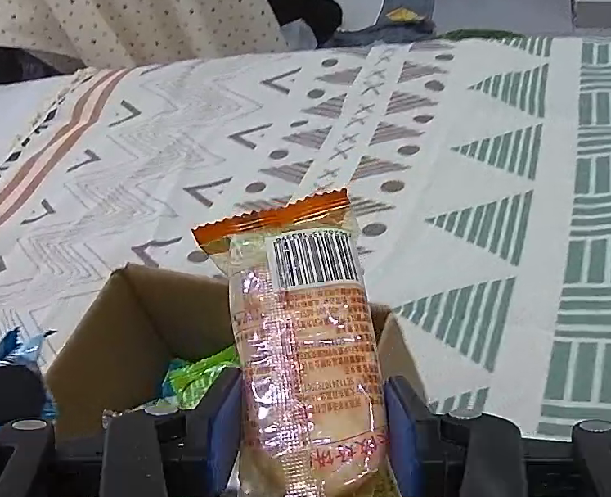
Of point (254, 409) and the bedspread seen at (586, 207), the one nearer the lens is point (254, 409).
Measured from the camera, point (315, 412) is 12.9 cm away.
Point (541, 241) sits 36.6 cm from the camera.
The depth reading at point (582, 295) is 32.7 cm.
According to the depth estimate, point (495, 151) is 44.1 cm from the camera.
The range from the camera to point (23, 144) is 69.4 cm.
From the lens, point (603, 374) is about 28.6 cm away.
